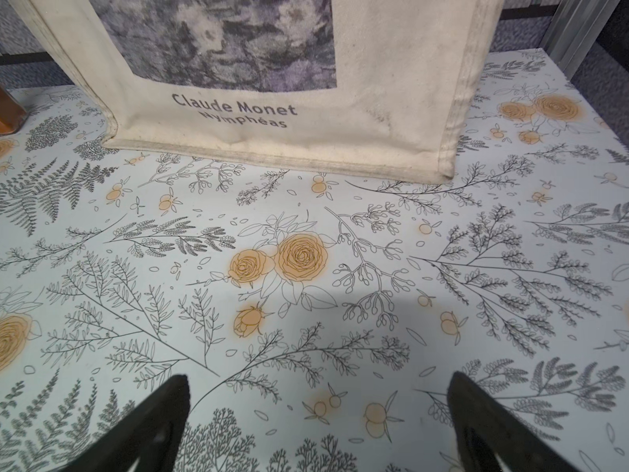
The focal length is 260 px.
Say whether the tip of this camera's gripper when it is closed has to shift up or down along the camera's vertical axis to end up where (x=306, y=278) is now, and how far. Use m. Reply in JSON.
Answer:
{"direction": "up", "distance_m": 0.023}

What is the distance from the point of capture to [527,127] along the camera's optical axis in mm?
252

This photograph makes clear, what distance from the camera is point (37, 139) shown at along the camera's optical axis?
314mm

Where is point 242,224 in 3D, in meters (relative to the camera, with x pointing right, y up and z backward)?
(-0.060, 0.008, -0.219)

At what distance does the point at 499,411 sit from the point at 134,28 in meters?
0.280

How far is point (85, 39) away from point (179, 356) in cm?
25.3

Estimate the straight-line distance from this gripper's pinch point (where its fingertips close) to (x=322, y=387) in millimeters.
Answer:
64

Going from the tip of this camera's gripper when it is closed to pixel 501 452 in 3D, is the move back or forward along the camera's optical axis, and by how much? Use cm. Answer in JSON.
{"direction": "back", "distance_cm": 2.4}

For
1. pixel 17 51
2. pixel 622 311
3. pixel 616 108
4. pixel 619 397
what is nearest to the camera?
pixel 619 397

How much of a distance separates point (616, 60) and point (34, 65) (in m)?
0.749

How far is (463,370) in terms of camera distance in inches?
5.89

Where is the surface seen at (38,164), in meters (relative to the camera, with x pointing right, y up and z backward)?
(-0.302, 0.073, -0.289)

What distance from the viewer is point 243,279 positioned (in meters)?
0.193

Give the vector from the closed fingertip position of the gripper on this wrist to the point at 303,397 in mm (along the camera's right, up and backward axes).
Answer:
(-7, -34, -54)

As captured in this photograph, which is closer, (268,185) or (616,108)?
(268,185)

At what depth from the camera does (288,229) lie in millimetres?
212

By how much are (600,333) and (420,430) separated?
120 millimetres

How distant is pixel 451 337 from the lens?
159 mm

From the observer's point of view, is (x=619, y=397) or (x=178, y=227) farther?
(x=178, y=227)

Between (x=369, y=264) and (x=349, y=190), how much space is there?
6.9cm

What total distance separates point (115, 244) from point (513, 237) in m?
0.312

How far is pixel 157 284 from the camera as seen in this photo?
0.197 meters

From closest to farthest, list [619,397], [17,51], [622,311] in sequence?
[619,397]
[622,311]
[17,51]

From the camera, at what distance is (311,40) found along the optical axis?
0.541 ft

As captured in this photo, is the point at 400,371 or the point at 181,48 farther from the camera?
the point at 181,48

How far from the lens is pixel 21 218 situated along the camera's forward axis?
0.805 ft

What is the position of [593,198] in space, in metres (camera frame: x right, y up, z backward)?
(0.214, 0.027, -0.203)
